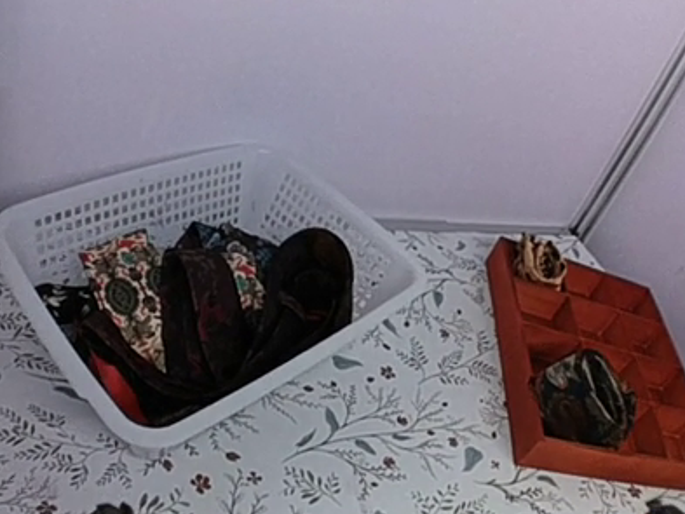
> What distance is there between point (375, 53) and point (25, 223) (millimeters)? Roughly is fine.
415
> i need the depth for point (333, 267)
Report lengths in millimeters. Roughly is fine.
598
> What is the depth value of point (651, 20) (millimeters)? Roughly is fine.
748
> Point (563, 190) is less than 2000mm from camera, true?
Yes.
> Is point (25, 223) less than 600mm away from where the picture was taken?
Yes.
